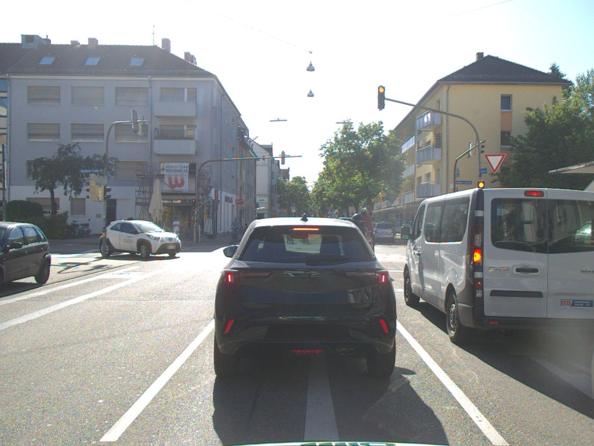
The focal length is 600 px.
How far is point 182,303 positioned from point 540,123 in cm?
3593

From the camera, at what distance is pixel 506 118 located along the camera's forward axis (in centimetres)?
4756

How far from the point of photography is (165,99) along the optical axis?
1899 inches

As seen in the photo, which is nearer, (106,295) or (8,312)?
(8,312)

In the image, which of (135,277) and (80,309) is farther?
(135,277)

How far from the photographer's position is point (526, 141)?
42.9m

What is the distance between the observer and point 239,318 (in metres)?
5.52

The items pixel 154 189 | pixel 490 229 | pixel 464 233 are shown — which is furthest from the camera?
pixel 154 189

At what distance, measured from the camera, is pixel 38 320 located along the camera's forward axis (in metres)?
9.46

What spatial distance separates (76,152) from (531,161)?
34.5 metres

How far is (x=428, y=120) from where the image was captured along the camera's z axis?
159ft

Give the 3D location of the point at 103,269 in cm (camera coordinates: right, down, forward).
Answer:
(-620, 141, 1944)

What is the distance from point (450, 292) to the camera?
8.22 metres

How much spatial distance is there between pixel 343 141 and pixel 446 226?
48078mm

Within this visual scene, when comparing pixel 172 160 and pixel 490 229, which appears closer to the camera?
pixel 490 229

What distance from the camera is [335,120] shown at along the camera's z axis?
157 ft

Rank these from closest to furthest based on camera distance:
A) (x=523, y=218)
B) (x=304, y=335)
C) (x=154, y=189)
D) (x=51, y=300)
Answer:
(x=304, y=335) → (x=523, y=218) → (x=51, y=300) → (x=154, y=189)

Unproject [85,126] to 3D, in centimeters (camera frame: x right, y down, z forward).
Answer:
(-1686, -734, 4837)

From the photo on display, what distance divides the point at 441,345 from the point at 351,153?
48.8 metres

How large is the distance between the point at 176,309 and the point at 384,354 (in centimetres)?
571

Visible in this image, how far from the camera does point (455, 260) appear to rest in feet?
26.1

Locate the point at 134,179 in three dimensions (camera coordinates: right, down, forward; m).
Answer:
(-12.90, -3.31, 48.25)

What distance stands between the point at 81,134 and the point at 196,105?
9.63 meters
